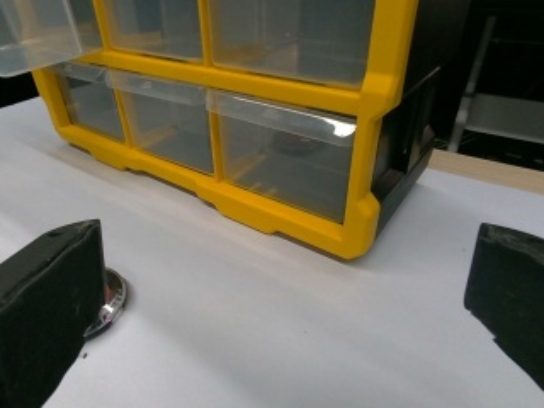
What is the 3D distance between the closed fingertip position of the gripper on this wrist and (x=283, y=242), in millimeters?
176

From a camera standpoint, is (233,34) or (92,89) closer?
(233,34)

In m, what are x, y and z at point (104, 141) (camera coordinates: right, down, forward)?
(-0.182, -0.068, 0.390)

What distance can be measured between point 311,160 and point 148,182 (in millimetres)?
185

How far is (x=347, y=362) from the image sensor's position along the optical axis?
20.3cm

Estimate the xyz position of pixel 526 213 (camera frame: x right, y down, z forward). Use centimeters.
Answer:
(20.8, 0.8, 31.5)

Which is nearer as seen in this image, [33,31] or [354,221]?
[354,221]

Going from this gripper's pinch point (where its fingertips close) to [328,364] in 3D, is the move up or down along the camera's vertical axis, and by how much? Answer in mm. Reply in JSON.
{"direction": "down", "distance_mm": 81}

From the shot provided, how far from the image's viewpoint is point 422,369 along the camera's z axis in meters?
0.199

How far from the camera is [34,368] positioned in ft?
0.201

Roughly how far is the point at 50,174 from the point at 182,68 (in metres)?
0.212

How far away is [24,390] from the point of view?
0.059m

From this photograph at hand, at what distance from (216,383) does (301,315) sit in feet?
0.214

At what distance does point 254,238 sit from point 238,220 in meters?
0.025

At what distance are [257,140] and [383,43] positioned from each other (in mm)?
115

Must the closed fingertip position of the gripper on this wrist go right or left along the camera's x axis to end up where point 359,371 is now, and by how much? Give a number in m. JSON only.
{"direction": "right", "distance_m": 0.045}

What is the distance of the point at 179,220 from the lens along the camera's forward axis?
1.023 feet

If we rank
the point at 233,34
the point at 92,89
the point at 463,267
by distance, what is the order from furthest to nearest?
the point at 92,89 > the point at 463,267 > the point at 233,34

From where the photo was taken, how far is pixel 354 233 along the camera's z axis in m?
0.249

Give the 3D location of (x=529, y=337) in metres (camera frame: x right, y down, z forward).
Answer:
(0.051, 0.027, 0.077)

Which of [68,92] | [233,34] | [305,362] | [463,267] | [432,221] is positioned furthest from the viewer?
[68,92]

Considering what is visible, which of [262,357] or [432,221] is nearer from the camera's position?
[262,357]

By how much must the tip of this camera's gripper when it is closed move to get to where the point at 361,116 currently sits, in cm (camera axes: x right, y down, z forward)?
(4.8, -5.5, 9.6)

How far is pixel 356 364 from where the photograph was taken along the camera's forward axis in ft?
0.664

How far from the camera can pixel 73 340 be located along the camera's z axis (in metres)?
0.074

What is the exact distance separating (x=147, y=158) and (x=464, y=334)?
29.6 centimetres

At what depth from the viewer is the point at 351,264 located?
0.876 ft
